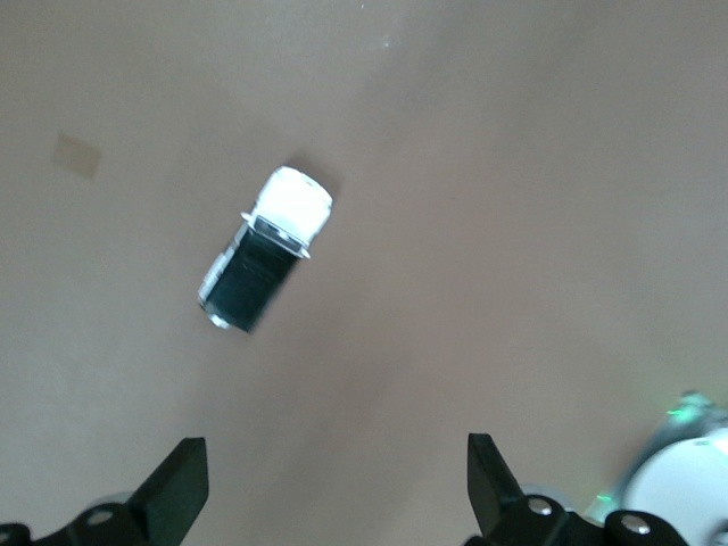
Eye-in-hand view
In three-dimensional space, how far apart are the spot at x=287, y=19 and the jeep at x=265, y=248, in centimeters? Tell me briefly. As the crow flies, the spot at x=287, y=19 to the jeep at x=265, y=248 is 16.9 cm.
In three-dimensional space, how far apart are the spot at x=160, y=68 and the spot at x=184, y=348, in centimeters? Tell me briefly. As the crow flies, the spot at x=160, y=68 to the spot at x=184, y=348 is 22.0 cm.
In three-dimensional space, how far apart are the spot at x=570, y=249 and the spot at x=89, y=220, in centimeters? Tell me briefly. As the crow flies, the spot at x=570, y=249 to the spot at x=89, y=220 is 41.6 cm.
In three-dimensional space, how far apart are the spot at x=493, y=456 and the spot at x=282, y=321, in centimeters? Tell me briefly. As the crow flies, the spot at x=493, y=456 to the spot at x=282, y=321 is 27.8 cm.
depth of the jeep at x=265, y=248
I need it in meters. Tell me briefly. The jeep at x=265, y=248 is at a depth of 0.331 m.
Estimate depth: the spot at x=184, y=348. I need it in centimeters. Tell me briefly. Looking through the camera, the spot at x=184, y=348 is about 37.6 cm away.
